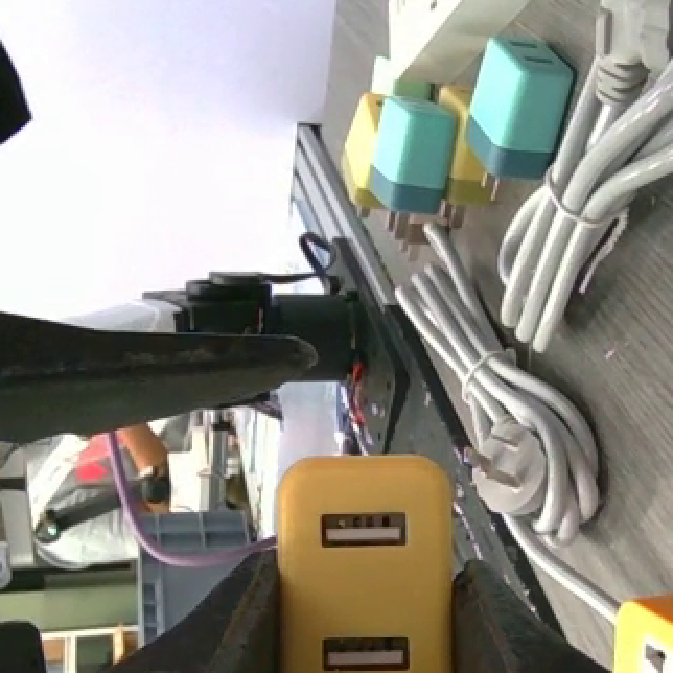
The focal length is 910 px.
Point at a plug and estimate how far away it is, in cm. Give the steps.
Location: (508, 454)
Edge pixels: (509, 419), (509, 515)
Size in the image = 515 - 419 = 96 px
Actual size ≈ 3.8 cm
Distance from the camera = focal length · actual size / size in the image = 910 · 3.8 / 96 = 36.0 cm
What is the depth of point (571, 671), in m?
0.09
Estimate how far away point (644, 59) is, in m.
0.23
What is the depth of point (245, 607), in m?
0.12
